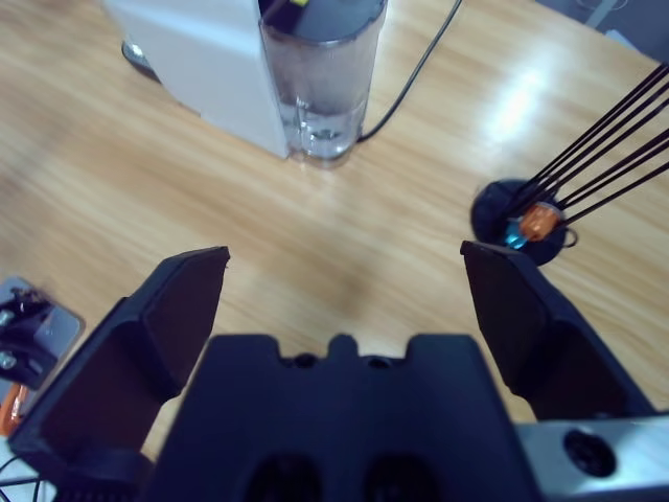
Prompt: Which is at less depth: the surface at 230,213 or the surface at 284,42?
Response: the surface at 284,42

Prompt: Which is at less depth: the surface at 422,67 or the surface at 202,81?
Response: the surface at 202,81

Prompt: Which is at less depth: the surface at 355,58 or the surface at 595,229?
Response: the surface at 355,58

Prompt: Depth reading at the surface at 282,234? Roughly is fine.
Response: 36 cm

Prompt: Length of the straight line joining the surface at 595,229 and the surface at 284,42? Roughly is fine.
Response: 39 cm

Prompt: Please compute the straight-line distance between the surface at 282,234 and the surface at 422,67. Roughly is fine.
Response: 30 cm

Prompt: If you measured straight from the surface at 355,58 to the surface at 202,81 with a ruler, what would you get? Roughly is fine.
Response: 17 cm

